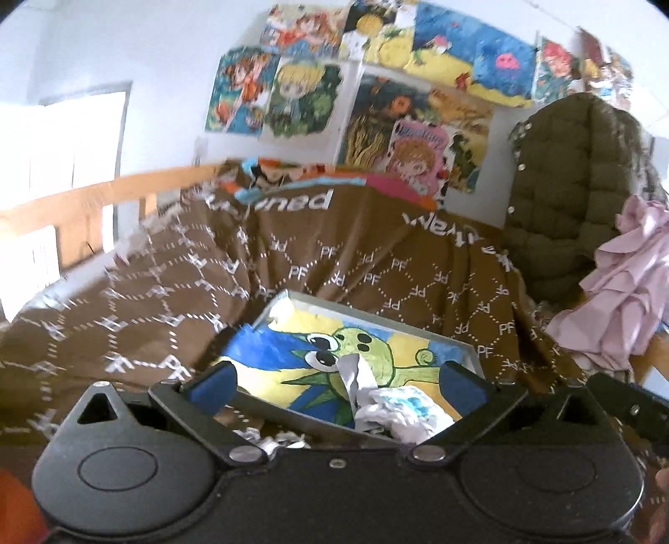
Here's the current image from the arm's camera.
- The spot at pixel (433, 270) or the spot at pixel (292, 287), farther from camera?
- The spot at pixel (433, 270)
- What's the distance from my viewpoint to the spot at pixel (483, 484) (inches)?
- 1.8 in
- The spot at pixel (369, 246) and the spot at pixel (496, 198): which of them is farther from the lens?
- The spot at pixel (496, 198)
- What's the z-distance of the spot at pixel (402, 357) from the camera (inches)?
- 19.7 in
